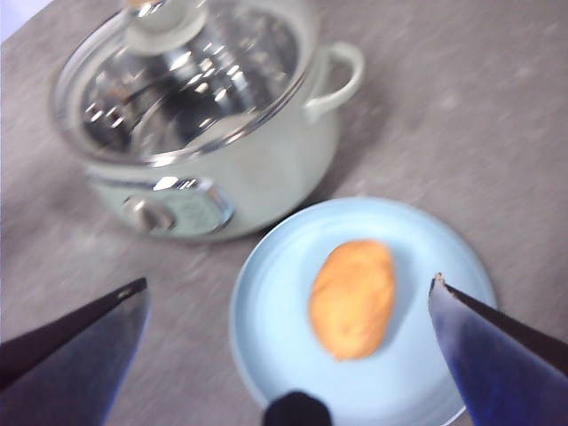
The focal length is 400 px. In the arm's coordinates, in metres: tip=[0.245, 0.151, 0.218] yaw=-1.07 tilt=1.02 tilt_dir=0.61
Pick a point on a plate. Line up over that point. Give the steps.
Plate: at (366, 399)
Spot straight below the gripper: (336, 411)
Error right in the picture ≈ 0.022 m
Error up in the picture ≈ 0.007 m
Picture right, in the arm's axes = (cos(yaw), sin(yaw)) = (cos(-1.07), sin(-1.07)) = (0.480, -0.877)
Picture up, in the arm's axes = (-sin(yaw), cos(yaw)) = (0.877, 0.480)
Move = error right × picture right + error up × picture up = 0.022 × (0.480, -0.877) + 0.007 × (0.877, 0.480) = (0.017, -0.016) m
Goal = tip + move = (0.245, 0.151) + (0.017, -0.016) = (0.262, 0.135) m
Length of the move = √(0.017² + (-0.016)²) = 0.023 m
Lined up before the move (within 0.02 m)? 0.023 ≥ 0.02, so no
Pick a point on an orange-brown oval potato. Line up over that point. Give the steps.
Orange-brown oval potato: at (351, 301)
Spot straight below the gripper: (336, 411)
Error right in the picture ≈ 0.020 m
Error up in the picture ≈ 0.059 m
Picture right, in the arm's axes = (cos(yaw), sin(yaw)) = (cos(-1.07), sin(-1.07)) = (0.480, -0.877)
Picture up, in the arm's axes = (-sin(yaw), cos(yaw)) = (0.877, 0.480)
Move = error right × picture right + error up × picture up = 0.020 × (0.480, -0.877) + 0.059 × (0.877, 0.480) = (0.061, 0.011) m
Goal = tip + move = (0.245, 0.151) + (0.061, 0.011) = (0.306, 0.162) m
Length of the move = √(0.061² + 0.011²) = 0.062 m
Lined up before the move (within 0.02 m)? 0.062 ≥ 0.02, so no
